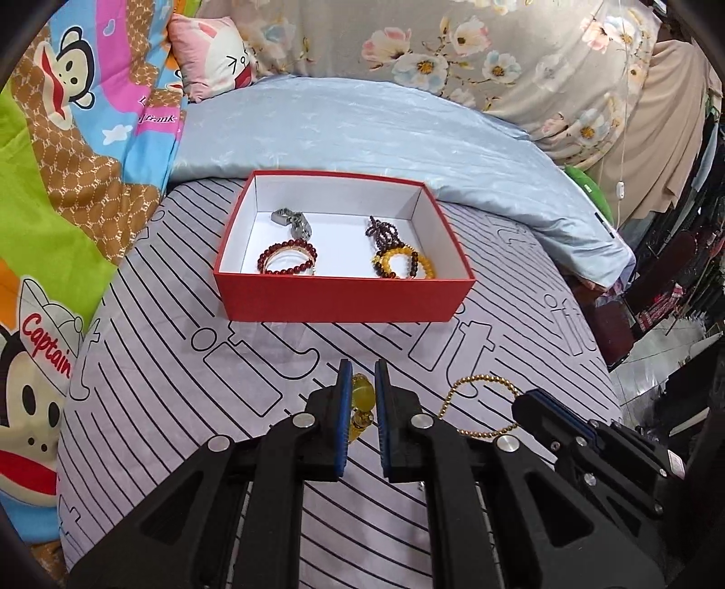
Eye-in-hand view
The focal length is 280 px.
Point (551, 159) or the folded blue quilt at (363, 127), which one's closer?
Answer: The folded blue quilt at (363, 127)
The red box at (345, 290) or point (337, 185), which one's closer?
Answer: The red box at (345, 290)
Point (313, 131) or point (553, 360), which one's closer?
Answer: Point (553, 360)
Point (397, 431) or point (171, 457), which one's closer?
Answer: Point (397, 431)
